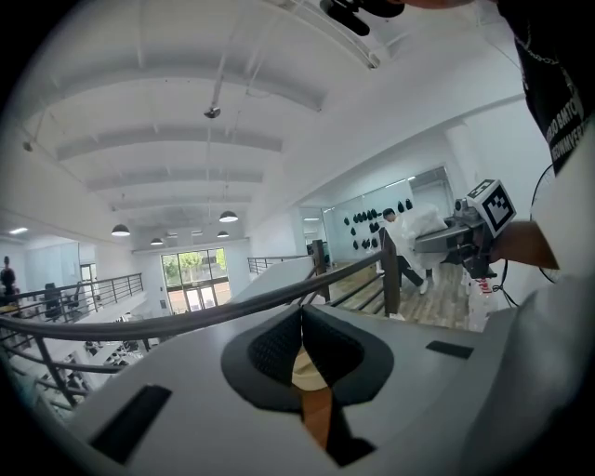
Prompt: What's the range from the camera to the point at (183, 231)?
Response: 17.0 feet

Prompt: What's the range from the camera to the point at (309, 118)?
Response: 8.0 feet

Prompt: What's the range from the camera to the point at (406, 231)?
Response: 0.6 feet

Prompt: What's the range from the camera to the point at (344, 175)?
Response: 6.9 feet

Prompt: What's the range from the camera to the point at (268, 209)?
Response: 14.6 feet

